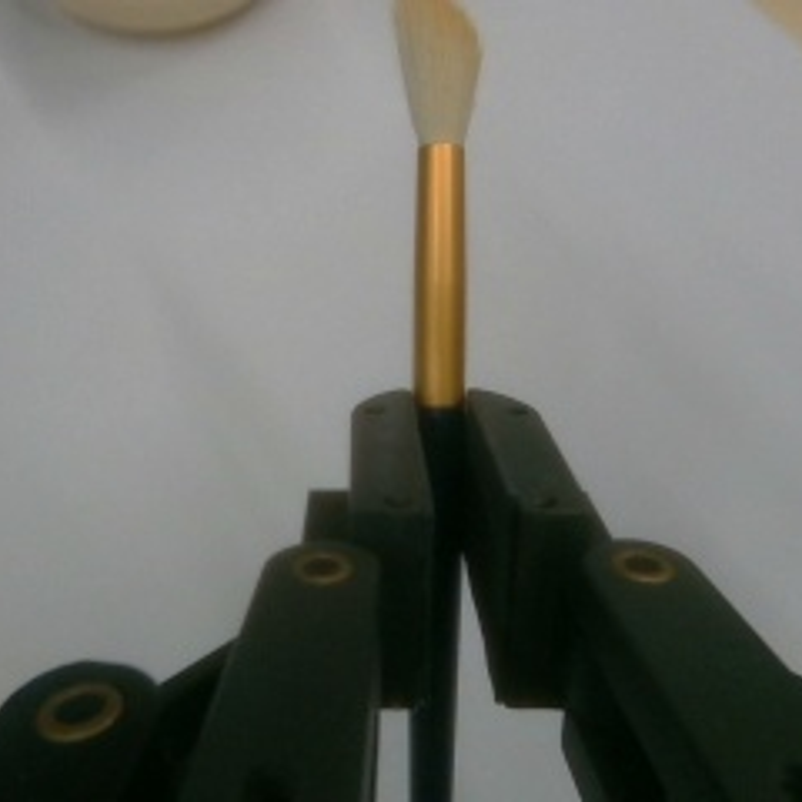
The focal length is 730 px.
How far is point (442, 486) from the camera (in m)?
0.090
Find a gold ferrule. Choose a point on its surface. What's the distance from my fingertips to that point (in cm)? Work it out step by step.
Where the fingertips would meet: at (427, 443), depth: about 11.2 cm
Gold ferrule: at (442, 158), depth: about 8.4 cm
Forward = object depth - fingertip depth = 8.4 - 11.2 = -2.8 cm
Right of the fingertips: about 0.0 cm
Down from the fingertips: about -3.5 cm
Straight-line distance = sqrt(forward^2 + right^2 + down^2) = sqrt((-2.8)^2 + 0.0^2 + (-3.5)^2) = 4.5 cm
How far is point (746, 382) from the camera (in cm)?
21.8
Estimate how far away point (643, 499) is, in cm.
20.1
